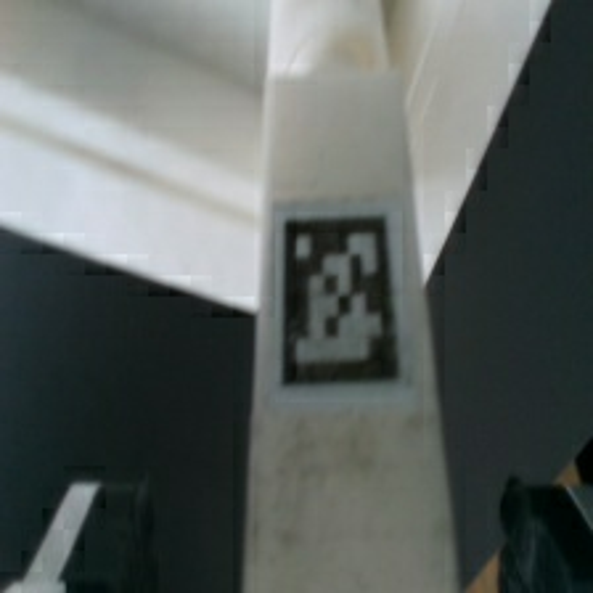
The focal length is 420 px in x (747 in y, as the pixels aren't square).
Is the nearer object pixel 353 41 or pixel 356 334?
pixel 356 334

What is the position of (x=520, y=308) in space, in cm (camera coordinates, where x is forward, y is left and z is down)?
(19.0, -9.9, 0.4)

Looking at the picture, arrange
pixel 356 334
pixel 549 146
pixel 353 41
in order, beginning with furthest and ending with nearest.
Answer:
pixel 549 146, pixel 353 41, pixel 356 334

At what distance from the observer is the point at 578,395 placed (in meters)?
0.221

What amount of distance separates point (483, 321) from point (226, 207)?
0.422ft

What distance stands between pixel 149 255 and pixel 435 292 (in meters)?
0.119

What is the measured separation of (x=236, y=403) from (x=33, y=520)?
0.516 ft

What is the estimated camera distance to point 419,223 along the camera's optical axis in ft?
0.426

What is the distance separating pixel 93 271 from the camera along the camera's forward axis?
0.175 m

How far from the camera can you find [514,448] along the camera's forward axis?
24.3cm

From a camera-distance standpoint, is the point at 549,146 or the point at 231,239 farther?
the point at 549,146

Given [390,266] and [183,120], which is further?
[183,120]

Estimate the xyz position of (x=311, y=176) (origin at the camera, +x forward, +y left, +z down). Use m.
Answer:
(0.084, -0.002, -0.013)

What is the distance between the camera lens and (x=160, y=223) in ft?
0.415

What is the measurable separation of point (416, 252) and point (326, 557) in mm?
36

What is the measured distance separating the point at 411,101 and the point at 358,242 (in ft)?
0.141

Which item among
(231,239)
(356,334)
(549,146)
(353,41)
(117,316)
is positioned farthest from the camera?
(117,316)

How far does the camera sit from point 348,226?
8.1 cm

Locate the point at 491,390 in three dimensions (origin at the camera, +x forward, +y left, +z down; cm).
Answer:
(21.7, -9.8, 2.9)

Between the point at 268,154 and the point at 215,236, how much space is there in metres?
0.047

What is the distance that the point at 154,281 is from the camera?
0.178 meters

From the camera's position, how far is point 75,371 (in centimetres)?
20.4

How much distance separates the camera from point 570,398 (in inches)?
8.72
